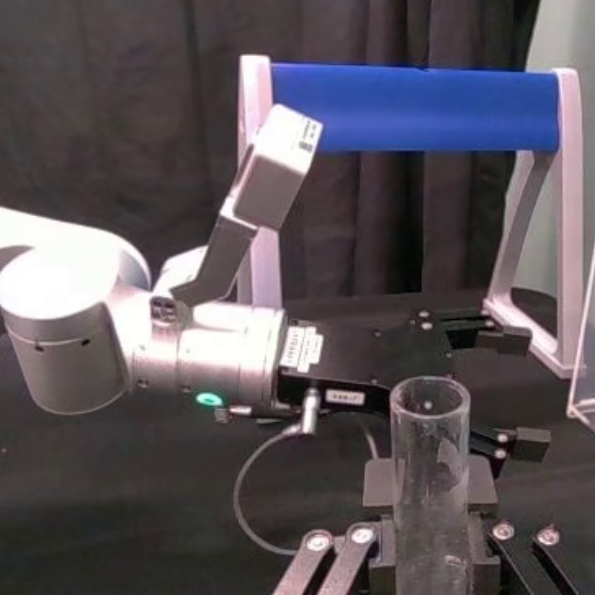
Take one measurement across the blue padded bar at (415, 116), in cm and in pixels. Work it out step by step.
Real size ≈ 6.7 cm
Edges: (415, 69), (415, 151)
Apparent size = 151 − 69 = 82 px
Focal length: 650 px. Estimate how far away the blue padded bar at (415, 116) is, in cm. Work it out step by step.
Depth = focal length × real size / apparent size = 650 × 6.7 / 82 = 53.1 cm
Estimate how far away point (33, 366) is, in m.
0.332
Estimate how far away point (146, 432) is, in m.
0.497
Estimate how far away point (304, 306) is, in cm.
74.5
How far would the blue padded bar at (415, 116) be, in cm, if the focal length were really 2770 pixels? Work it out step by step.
Depth = focal length × real size / apparent size = 2770 × 6.7 / 82 = 226.3 cm
